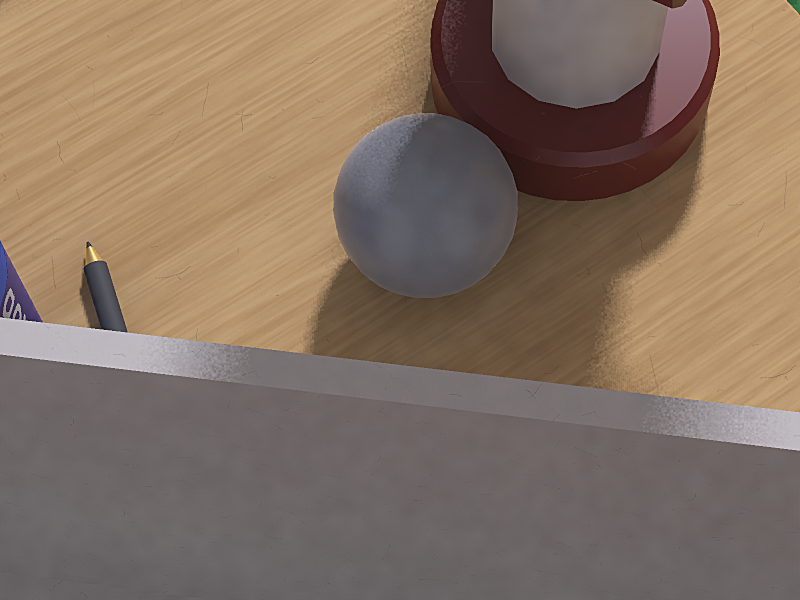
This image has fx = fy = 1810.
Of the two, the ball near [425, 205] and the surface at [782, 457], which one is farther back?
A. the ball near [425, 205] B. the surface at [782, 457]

A.

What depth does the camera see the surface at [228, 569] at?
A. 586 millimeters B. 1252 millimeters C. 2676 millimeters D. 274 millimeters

A.

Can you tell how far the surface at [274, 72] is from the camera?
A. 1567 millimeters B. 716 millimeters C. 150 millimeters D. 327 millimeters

B.

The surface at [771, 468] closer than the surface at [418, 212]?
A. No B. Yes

B.

